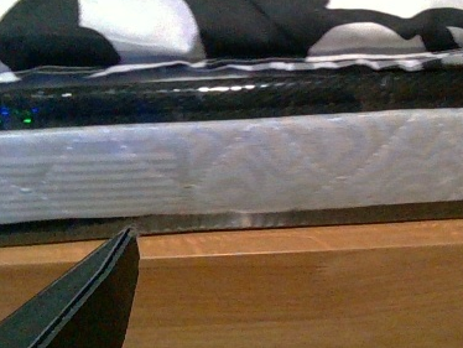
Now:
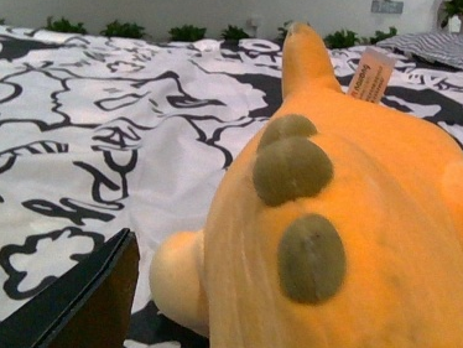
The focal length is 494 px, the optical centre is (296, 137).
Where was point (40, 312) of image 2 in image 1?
on the gripper
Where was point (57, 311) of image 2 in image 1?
on the gripper
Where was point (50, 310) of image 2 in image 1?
on the gripper
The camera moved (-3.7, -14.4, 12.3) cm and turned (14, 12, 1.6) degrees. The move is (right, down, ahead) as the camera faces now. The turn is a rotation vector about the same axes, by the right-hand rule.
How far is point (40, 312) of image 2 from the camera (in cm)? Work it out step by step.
In image 1: it moves with the camera, so can't triangulate
Estimated depth: about 7.3 cm
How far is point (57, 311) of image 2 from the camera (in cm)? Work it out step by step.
In image 1: it moves with the camera, so can't triangulate
Estimated depth: about 7.3 cm
